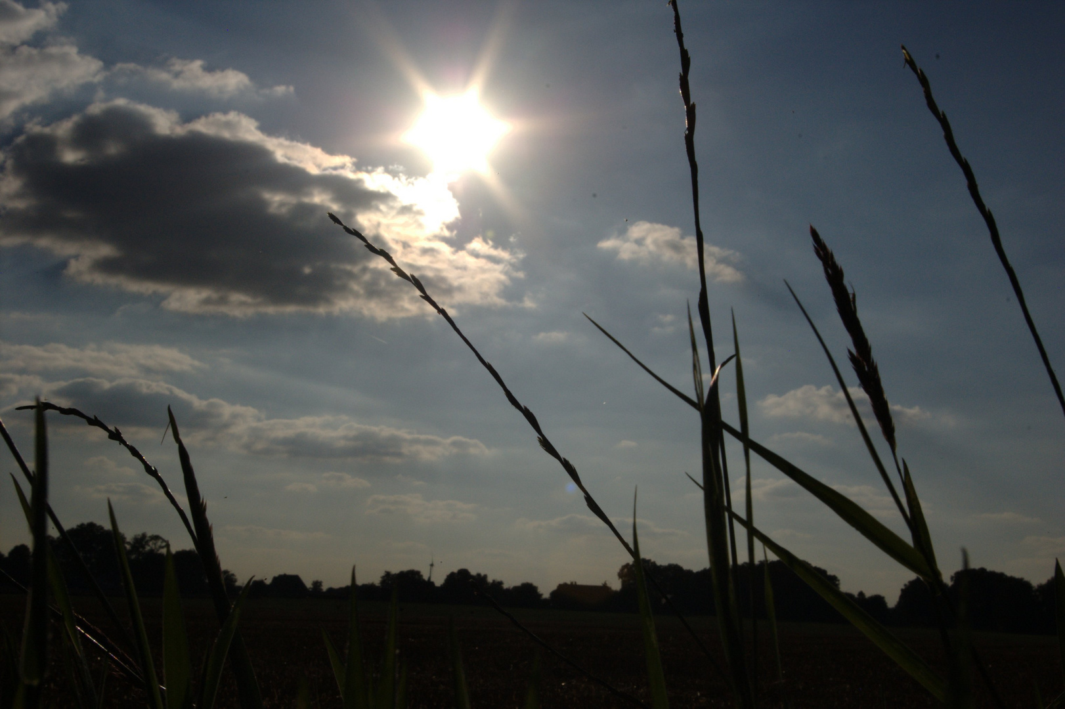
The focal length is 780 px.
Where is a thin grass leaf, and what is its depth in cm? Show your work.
Pixel: (37, 575)
Opposite edges: (31, 705), (39, 402)
Span in the image = √((39 - 31)² + (705 - 402)²) = 303 px
Real span ≈ 14.0 cm
Depth = focal length · real span / span in the image = 780 · 14.0 / 303 = 36.0 cm
